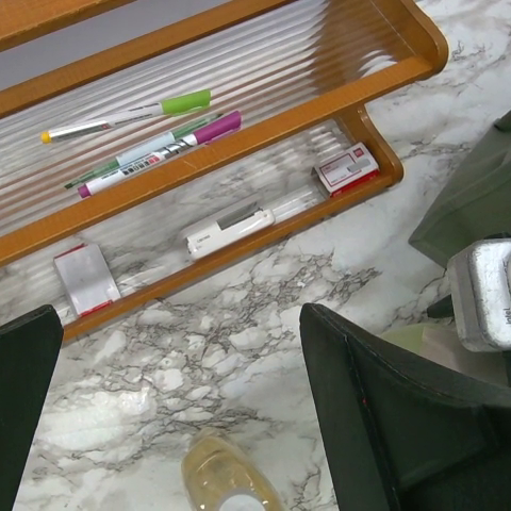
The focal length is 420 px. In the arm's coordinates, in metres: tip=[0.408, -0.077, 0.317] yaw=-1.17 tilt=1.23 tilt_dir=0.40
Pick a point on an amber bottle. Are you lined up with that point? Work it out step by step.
Amber bottle: at (223, 479)
Where the gripper would land if lowered straight down: (192, 380)
Offset right in the image: about 0.022 m
Offset up in the image: about -0.072 m
Image right, in the arm's axes = (cos(yaw), sin(yaw)) = (cos(-1.17), sin(-1.17)) = (0.390, -0.921)
Image up, in the arm's axes = (-sin(yaw), cos(yaw)) = (0.921, 0.390)
Move = offset right * image right + offset up * image up = 0.022 * (0.390, -0.921) + (-0.072) * (0.921, 0.390) = (-0.058, -0.048) m
Goal = tip + move = (0.408, -0.077) + (-0.058, -0.048) = (0.350, -0.125) m
Distance to move = sqrt((-0.058)^2 + (-0.048)^2) = 0.075 m
Lined up (within 0.02 m)? 0.075 >= 0.02, so no
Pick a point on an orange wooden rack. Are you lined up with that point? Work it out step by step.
Orange wooden rack: at (175, 181)
Where the gripper would land if lowered straight down: (192, 380)
Offset right in the image: about -0.010 m
Offset up in the image: about 0.135 m
Image right, in the arm's axes = (cos(yaw), sin(yaw)) = (cos(-1.17), sin(-1.17)) = (0.390, -0.921)
Image up, in the arm's axes = (-sin(yaw), cos(yaw)) = (0.921, 0.390)
Move = offset right * image right + offset up * image up = -0.010 * (0.390, -0.921) + 0.135 * (0.921, 0.390) = (0.120, 0.062) m
Goal = tip + move = (0.408, -0.077) + (0.120, 0.062) = (0.528, -0.015) m
Distance to move = sqrt(0.120^2 + 0.062^2) = 0.135 m
Lined up (within 0.02 m)? 0.135 >= 0.02, so no
